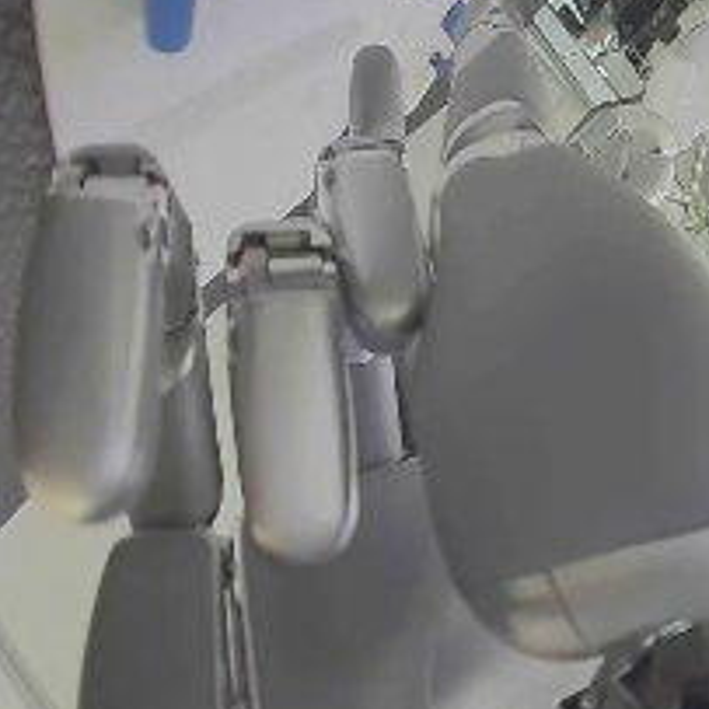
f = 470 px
Input: How big is the depth gap between point x=654, y=99 and point x=316, y=78? Report lengths in mm. Write numbers in words.
Output: seventy-seven millimetres
Input: Say the depth of point x=204, y=57. Report lengths in mm. Write numbers in words.
Output: one hundred fifty-seven millimetres
Input: i need the depth for point x=144, y=127
Report lengths in mm. Write numbers in words.
Output: one hundred sixty-three millimetres
Input: Where along the depth axis is point x=85, y=29, counting from the camera? Report lengths in mm. Write numbers in words.
Output: one hundred eight millimetres
Input: depth from camera for point x=176, y=130
Report lengths in mm. Write numbers in words.
Output: one hundred eighty-one millimetres
Input: Compute the depth of point x=214, y=127 in camera coordinates. Report lengths in mm. Write numbers in words.
Output: two hundred four millimetres
Input: Estimate, in the real 3D scene, the distance from point x=316, y=78 to point x=176, y=130. Report lengths in mm. Write numbers in words.
Output: ninety-three millimetres
